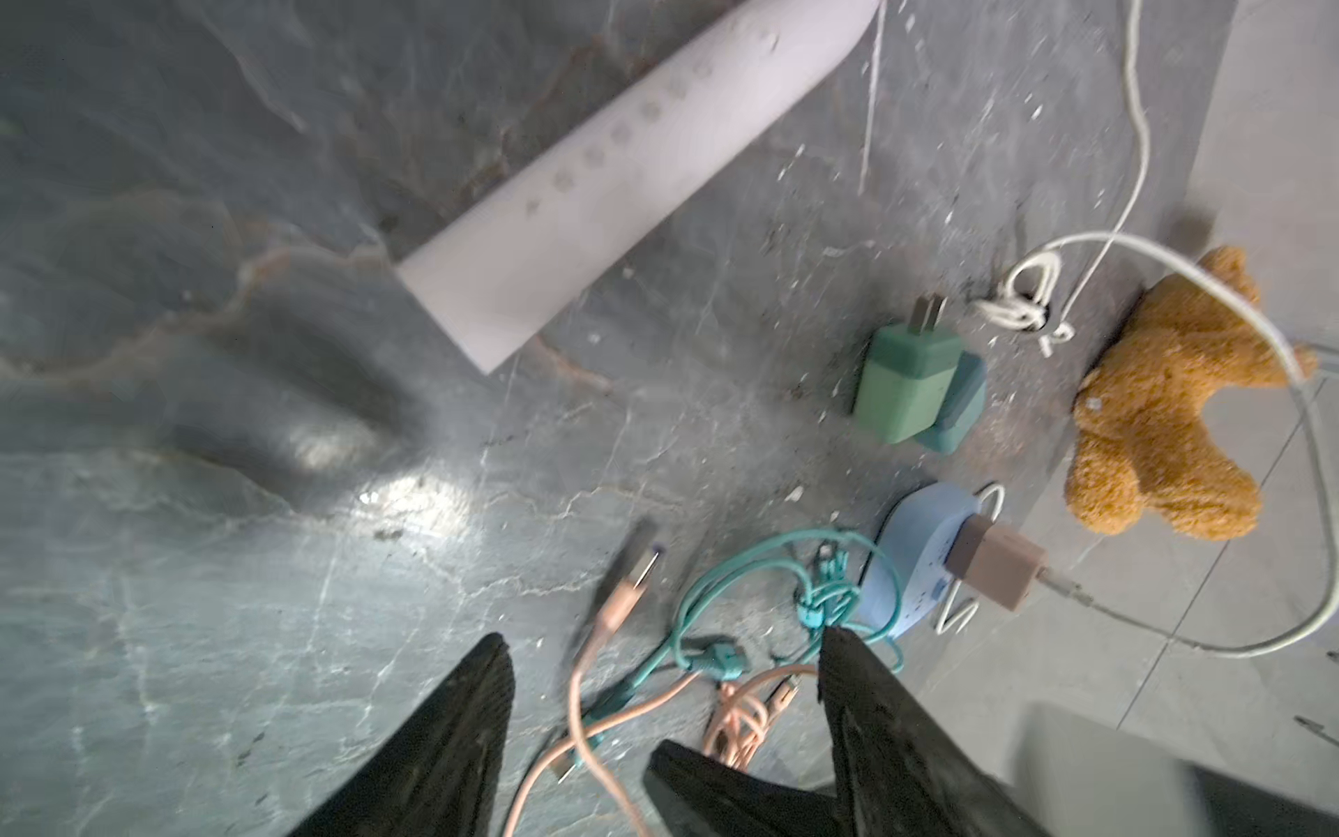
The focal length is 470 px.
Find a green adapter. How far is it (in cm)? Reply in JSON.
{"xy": [913, 356], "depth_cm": 20.1}
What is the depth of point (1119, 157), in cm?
33.7
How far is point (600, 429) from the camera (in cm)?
14.1
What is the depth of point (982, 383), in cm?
25.3
